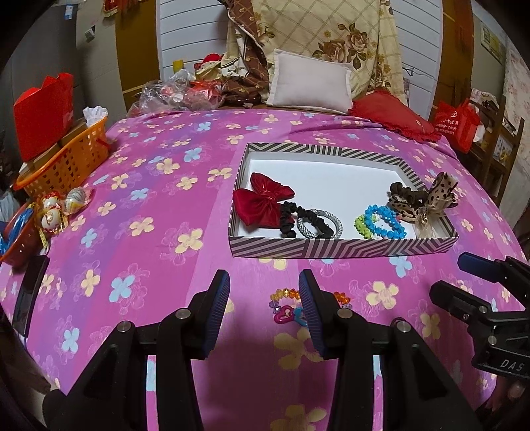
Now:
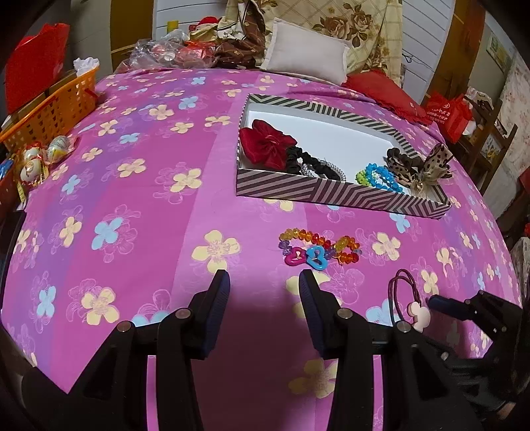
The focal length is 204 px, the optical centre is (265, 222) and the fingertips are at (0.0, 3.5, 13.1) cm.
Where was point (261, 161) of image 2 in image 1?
[255, 221]
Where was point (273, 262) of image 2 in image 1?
[263, 320]
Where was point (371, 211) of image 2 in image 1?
[369, 258]
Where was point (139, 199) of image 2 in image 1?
[148, 258]
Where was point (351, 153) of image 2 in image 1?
[352, 195]
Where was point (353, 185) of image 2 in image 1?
[343, 240]
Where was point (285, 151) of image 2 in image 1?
[280, 206]
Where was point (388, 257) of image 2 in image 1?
[383, 307]
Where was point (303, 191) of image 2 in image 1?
[295, 251]
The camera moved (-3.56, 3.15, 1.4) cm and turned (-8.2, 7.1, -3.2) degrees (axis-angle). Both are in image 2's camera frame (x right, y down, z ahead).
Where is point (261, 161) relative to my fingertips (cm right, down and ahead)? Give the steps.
Match in image 1: (255, 221)
Lens distortion: small
With the camera's turn undone = (255, 221) rotated by (8.2, -7.1, 3.2) degrees = (230, 190)
Parallax in x = 230 − 261 = -31 px
Pixels from centre = 230 − 265 = -35 px
Depth = (focal length × move right − pixels from centre × move ahead) / parallax = (204 × (-3.56) − (-35) × 1.4) / (-31) = (-726.24 − (-49)) / (-31) = -677.24 / (-31) = 21.8 cm
Right of the camera ≈ -0.4 cm
Down from the camera ≈ -6.8 cm
Offset = (right, down, depth) − fingertips = (-0.4, -6.8, 21.8) − (0.0, 3.5, 13.1) = (-0.4, -10.3, 8.7) cm
Between the fingers? no
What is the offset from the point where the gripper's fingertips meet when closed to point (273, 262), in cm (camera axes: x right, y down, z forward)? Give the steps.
Match in image 1: (263, 320)
Lens distortion: small
With the camera's turn undone = (263, 320) rotated by (8.2, -7.1, 3.2) degrees = (234, 286)
Parallax in x = 234 − 273 = -39 px
Pixels from centre = 234 − 265 = -31 px
Depth = (focal length × move right − pixels from centre × move ahead) / parallax = (204 × (-3.56) − (-31) × 1.4) / (-39) = (-726.24 − (-43.4)) / (-39) = -682.84 / (-39) = 17.5 cm
Right of the camera = (x − centre x) × depth / focal length = (273 − 265) × 17.5 / 204 = 0.7 cm
Down from the camera = (y − centre y) × depth / focal length = (262 − 222) × 17.5 / 204 = 3.4 cm
Offset = (right, down, depth) − fingertips = (0.7, 3.4, 17.5) − (0.0, 3.5, 13.1) = (0.7, -0.1, 4.4) cm
Between the fingers? no
